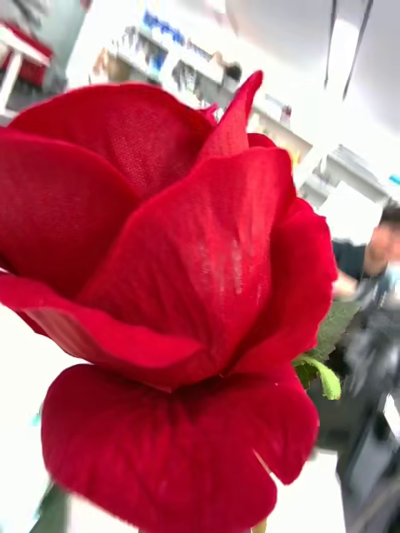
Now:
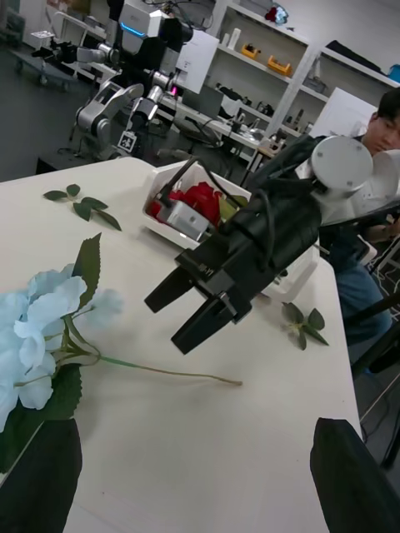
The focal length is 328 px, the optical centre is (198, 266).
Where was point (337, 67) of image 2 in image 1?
[341, 167]
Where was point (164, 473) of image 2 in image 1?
out of view
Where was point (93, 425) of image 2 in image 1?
out of view
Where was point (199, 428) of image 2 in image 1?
out of view
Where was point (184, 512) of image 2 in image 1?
out of view
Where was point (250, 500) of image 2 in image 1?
out of view
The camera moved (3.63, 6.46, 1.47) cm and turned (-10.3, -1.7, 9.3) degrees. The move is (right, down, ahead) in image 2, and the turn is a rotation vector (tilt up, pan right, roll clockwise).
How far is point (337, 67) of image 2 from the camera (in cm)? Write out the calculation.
Match in image 1: (341, 167)
Lens distortion: small
Corrected for the turn = (341, 167) rotated by (10.3, 1.7, -9.3) degrees = (340, 71)
Parallax in y = 71 − 67 = 4 px, too small to triangulate
Estimated depth ≈ 481.8 cm
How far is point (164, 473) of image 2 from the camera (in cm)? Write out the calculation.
Match in image 1: out of view, so can't triangulate
Estimated depth ≈ 30.8 cm
